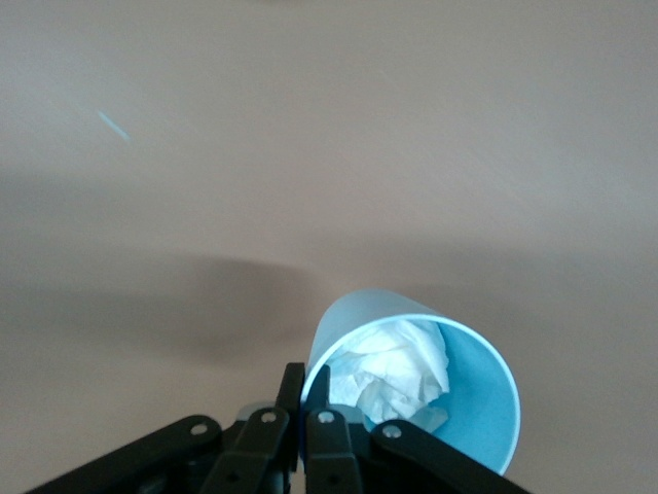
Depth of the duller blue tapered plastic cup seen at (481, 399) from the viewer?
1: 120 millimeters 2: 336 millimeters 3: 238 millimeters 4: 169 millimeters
4
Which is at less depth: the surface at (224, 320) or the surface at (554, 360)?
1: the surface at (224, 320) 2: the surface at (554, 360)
1
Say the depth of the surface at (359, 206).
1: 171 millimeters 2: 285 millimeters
2
